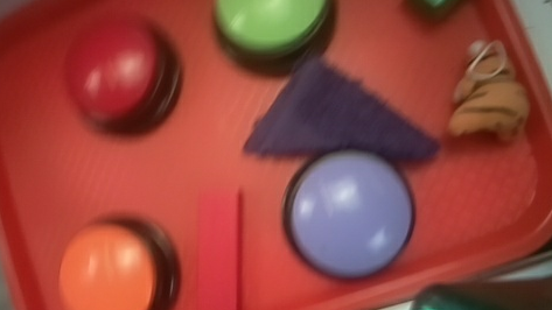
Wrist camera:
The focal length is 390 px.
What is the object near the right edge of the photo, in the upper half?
It is a small orange toy with dark stripes and a pale loop, resembling a plush tiger.

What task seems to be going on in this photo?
The camera seems to be looking over a collection of objects on a tray, perhaps before one is picked up or pressed.

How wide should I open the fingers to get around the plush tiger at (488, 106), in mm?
Looks like 40 mm.

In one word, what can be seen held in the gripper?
Nothing

